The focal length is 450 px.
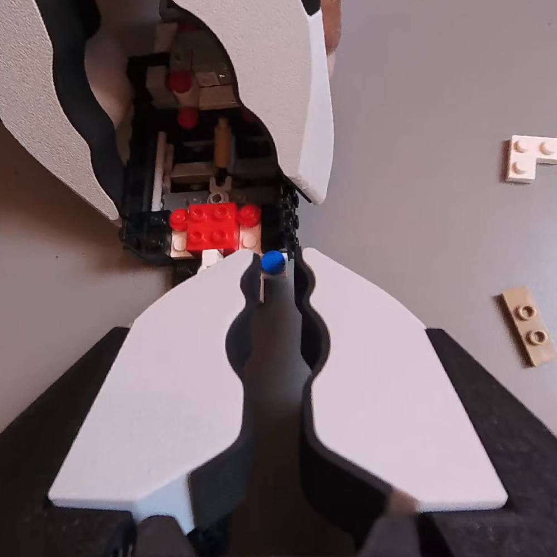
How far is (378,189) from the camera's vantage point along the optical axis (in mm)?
161

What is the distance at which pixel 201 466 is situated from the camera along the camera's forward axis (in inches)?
2.64

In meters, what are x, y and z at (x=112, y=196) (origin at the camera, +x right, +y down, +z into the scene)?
(-0.053, -0.026, 0.143)

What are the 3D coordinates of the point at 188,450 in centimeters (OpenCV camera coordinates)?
(-1.4, 2.7, 7.0)

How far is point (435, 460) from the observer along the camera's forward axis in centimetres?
6.8

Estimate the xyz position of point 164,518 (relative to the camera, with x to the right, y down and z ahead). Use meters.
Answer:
(-0.015, 0.032, 0.060)

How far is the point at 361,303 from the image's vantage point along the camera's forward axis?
4.06 inches

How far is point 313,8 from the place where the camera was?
3.99 inches

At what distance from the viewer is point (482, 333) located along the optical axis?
0.143m

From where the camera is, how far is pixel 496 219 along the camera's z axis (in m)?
0.152

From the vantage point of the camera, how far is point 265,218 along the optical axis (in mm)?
150

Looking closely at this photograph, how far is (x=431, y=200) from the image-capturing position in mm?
157
